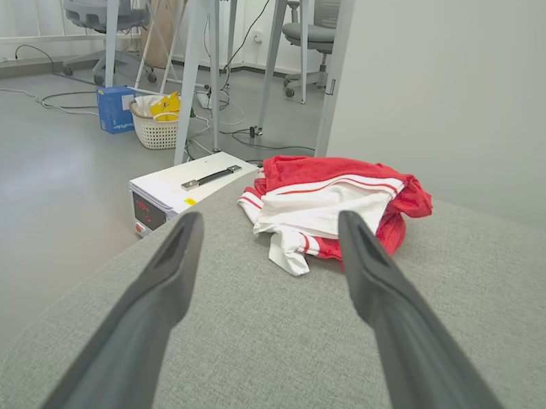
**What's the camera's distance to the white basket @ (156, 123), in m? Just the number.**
1.440

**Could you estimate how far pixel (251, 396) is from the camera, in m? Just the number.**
0.227

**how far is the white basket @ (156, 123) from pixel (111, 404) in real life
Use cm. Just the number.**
151.7

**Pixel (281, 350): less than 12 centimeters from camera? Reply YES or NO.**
NO

